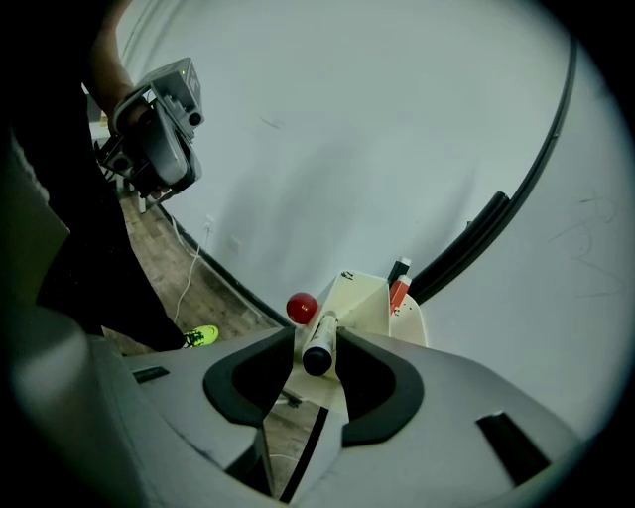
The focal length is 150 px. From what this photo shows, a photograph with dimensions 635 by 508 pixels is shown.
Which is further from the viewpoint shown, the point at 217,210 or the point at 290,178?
the point at 217,210

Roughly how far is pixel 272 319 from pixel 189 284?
0.612m

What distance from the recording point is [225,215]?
0.785 metres

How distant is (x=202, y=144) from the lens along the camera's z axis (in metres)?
0.644

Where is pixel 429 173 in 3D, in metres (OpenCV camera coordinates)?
(0.385, -0.279, 0.418)

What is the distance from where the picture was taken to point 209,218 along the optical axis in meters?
0.840

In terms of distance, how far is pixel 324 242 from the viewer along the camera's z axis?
65.7 centimetres

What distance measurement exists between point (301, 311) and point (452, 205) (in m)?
0.627

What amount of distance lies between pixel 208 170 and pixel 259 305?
89.7cm

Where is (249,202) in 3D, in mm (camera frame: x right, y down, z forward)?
(-349, -254, 700)

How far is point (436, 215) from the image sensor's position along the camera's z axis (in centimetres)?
46.4

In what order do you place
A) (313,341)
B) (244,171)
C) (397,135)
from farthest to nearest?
1. (244,171)
2. (397,135)
3. (313,341)

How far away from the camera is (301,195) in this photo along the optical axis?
60.5 cm

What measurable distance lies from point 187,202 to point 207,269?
524mm

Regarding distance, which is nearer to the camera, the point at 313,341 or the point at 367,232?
the point at 313,341

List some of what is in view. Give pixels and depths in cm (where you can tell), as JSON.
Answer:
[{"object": "whiteboard marker", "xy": [324, 327]}, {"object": "cream marker tray", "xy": [372, 298], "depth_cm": 16.3}, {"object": "red ball", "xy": [302, 308], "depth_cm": 13.4}]

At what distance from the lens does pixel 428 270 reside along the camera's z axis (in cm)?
16.4

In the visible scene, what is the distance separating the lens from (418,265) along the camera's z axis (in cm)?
55.9
